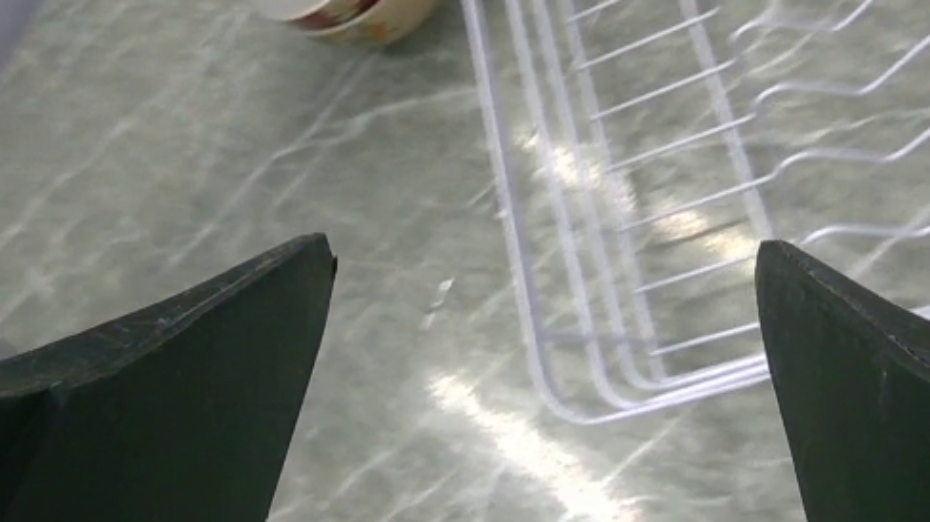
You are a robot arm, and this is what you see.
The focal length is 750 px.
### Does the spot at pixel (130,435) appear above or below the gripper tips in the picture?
Below.

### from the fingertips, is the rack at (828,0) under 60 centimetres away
Yes.

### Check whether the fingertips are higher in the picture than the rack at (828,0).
No.

